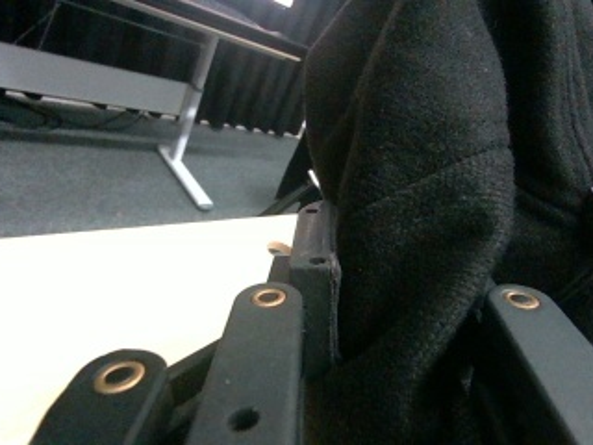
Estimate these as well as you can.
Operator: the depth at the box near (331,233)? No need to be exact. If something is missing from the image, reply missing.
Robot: missing
Operator: Please estimate how far the dark woollen cloth near (458,203) lies from point (252,101). No need to be exact. If something is missing from the image, reply missing.
Robot: 2.59 metres.
